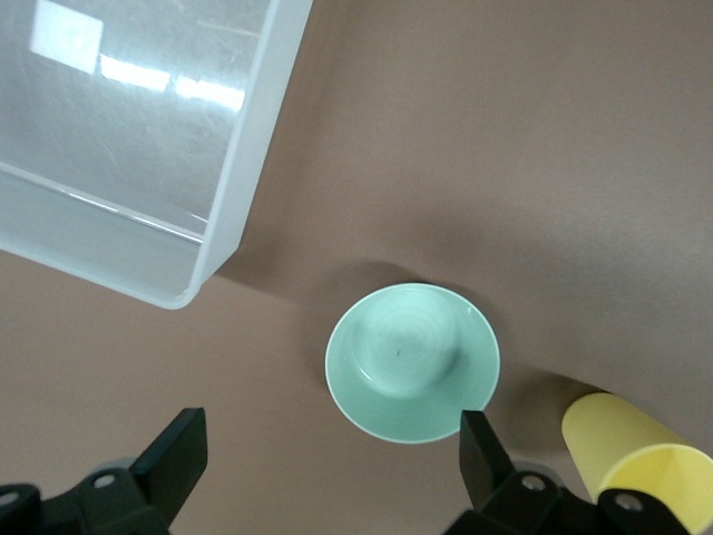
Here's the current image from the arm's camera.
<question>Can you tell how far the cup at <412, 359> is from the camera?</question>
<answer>Close to 34.4 cm.</answer>
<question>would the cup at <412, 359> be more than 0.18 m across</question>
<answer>no</answer>
